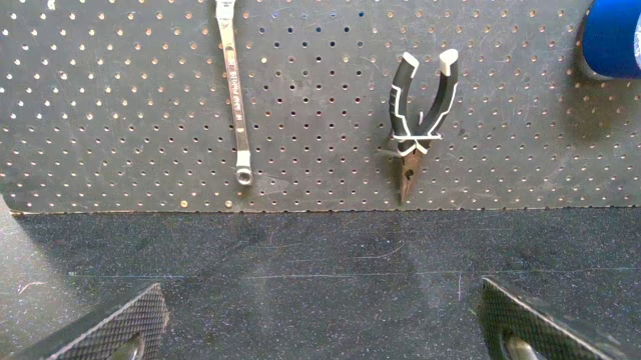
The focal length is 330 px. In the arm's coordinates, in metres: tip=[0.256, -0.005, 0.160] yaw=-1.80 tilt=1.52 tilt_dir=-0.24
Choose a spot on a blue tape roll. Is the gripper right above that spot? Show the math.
Blue tape roll: pixel (613, 41)
Spot straight below the gripper: below the image
Gap right in the image ≈ 0.241 m
Gap up in the image ≈ 0.246 m
Image right, in the arm's axes = (cos(yaw), sin(yaw)) = (cos(-1.80), sin(-1.80)) = (-0.227, -0.974)
Image up, in the arm's axes = (-sin(yaw), cos(yaw)) = (0.974, -0.227)
Move = gap right × image right + gap up × image up = 0.241 × (-0.227, -0.974) + 0.246 × (0.974, -0.227) = (0.185, -0.291) m
Target = tip + move = (0.256, -0.005) + (0.185, -0.291) = (0.441, -0.296) m
Length of the move = √(0.185² + (-0.291)²) = 0.345 m
Lined up (within 0.02 m)? 0.345 ≥ 0.02, so no
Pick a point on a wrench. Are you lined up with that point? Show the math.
Wrench: pixel (232, 95)
Spot straight below the gripper: below the image
Gap right in the image ≈ -0.092 m
Gap up in the image ≈ 0.239 m
Image right, in the arm's axes = (cos(yaw), sin(yaw)) = (cos(-1.80), sin(-1.80)) = (-0.227, -0.974)
Image up, in the arm's axes = (-sin(yaw), cos(yaw)) = (0.974, -0.227)
Move = gap right × image right + gap up × image up = -0.092 × (-0.227, -0.974) + 0.239 × (0.974, -0.227) = (0.254, 0.035) m
Target = tip + move = (0.256, -0.005) + (0.254, 0.035) = (0.510, 0.030) m
Length of the move = √(0.254² + 0.035²) = 0.256 m
Lined up (within 0.02 m)? 0.256 ≥ 0.02, so no
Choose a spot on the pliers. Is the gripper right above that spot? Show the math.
Pliers: pixel (416, 120)
Spot straight below the gripper: below the image
Gap right in the image ≈ 0.091 m
Gap up in the image ≈ 0.261 m
Image right, in the arm's axes = (cos(yaw), sin(yaw)) = (cos(-1.80), sin(-1.80)) = (-0.227, -0.974)
Image up, in the arm's axes = (-sin(yaw), cos(yaw)) = (0.974, -0.227)
Move = gap right × image right + gap up × image up = 0.091 × (-0.227, -0.974) + 0.261 × (0.974, -0.227) = (0.234, -0.148) m
Target = tip + move = (0.256, -0.005) + (0.234, -0.148) = (0.490, -0.153) m
Length of the move = √(0.234² + (-0.148)²) = 0.277 m
Lined up (within 0.02 m)? 0.277 ≥ 0.02, so no
